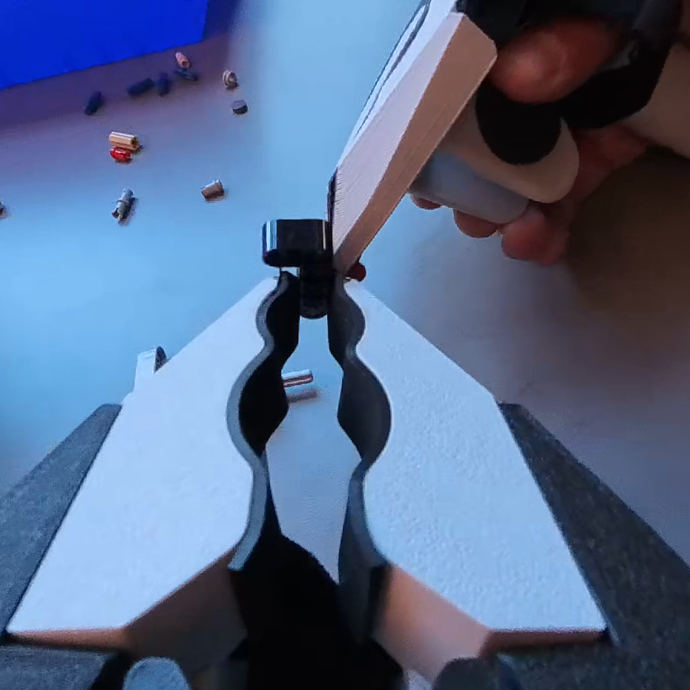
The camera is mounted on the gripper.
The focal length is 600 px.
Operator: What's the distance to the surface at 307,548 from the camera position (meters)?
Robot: 0.171 m
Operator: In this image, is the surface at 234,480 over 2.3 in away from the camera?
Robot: yep
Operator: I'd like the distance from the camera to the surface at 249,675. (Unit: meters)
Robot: 0.152 m
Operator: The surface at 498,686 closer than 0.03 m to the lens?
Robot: nope
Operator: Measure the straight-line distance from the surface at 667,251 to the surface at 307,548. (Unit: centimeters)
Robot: 15.5 cm
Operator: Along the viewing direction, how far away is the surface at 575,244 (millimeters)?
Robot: 218 mm
